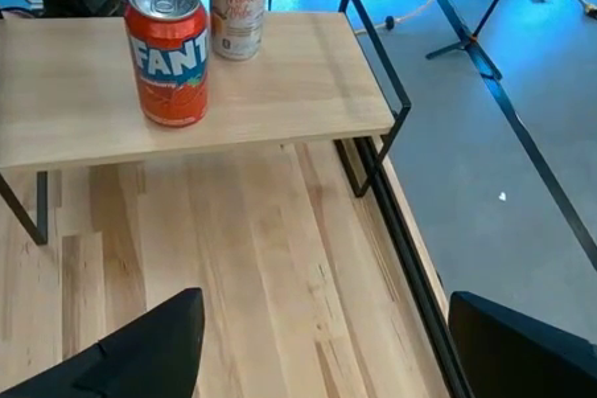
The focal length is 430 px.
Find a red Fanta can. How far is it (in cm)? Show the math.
Pixel: (164, 16)
Opposite edges: (134, 60), (206, 60)
Span in the image = 206 - 134 = 72 px
True span: about 5.9 cm
Distance = focal length * true span / span in the image = 430 * 5.9 / 72 = 35.2 cm
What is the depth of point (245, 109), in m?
0.451
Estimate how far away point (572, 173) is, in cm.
194.8
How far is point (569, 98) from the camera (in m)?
2.219
